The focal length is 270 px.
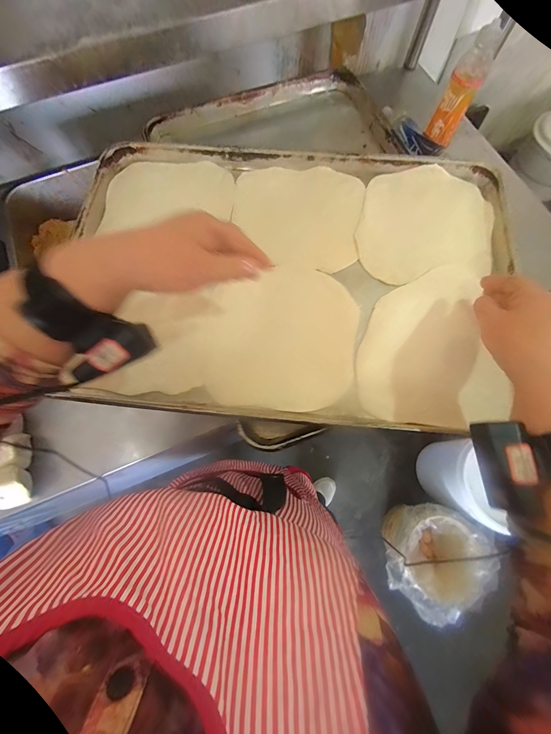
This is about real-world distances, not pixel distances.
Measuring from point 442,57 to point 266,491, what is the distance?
1.376m

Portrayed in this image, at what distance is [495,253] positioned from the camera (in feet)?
1.229

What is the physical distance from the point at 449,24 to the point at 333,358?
1.191 m

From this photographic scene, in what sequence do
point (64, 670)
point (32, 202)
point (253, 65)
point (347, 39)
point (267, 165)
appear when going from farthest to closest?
point (253, 65) > point (347, 39) > point (32, 202) > point (267, 165) > point (64, 670)

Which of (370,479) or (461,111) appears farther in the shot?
(370,479)

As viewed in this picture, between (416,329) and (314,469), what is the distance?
1.048m

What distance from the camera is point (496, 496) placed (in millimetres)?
212

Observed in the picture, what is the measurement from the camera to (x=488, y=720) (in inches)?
6.93

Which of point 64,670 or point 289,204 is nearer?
point 64,670

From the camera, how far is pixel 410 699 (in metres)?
0.169

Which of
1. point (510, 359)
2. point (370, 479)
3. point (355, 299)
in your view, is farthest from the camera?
point (370, 479)

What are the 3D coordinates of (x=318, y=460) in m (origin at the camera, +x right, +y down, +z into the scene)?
(0.201, 0.437, 1.262)

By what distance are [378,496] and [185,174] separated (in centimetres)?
131.8

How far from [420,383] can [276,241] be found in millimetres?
271

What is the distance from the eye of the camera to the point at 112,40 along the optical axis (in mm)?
391

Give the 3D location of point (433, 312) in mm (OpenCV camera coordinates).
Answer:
(207, -71, 356)

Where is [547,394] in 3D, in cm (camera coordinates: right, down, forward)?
(22.1, 2.2, 22.1)

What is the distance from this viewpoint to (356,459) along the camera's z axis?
124.6cm

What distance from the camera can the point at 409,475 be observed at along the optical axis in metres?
1.231

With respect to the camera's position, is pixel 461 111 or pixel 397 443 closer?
pixel 461 111

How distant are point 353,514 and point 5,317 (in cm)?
131.1

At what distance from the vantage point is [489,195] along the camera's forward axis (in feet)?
1.341

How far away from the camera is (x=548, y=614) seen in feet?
0.645
